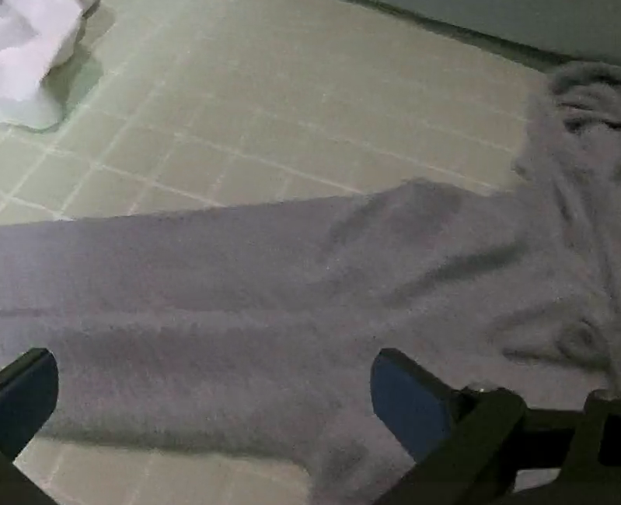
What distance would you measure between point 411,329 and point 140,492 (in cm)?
16.1

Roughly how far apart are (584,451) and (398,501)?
3.2cm

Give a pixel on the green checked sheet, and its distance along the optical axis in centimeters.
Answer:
(254, 91), 41.0 centimeters

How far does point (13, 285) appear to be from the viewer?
11.14 inches

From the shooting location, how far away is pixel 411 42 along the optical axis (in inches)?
18.95

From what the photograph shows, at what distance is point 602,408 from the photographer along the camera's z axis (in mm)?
90

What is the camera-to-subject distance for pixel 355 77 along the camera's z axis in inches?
17.25

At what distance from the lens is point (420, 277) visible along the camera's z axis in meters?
0.32

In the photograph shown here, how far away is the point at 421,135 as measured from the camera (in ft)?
1.34

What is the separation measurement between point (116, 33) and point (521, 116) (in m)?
0.34

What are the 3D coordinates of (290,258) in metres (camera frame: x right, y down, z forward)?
(-0.011, 0.004, 0.324)

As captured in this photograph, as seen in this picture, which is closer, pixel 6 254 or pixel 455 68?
pixel 6 254

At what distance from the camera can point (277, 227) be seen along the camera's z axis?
33.5 centimetres

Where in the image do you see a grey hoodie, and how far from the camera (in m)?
(371, 278), 0.324 m

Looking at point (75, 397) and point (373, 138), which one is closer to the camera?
point (75, 397)

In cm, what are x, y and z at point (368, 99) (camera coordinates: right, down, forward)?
(4.6, -11.3, 42.3)

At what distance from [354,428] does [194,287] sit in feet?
0.36

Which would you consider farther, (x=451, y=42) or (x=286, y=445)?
(x=451, y=42)

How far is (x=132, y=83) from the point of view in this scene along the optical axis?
0.40m
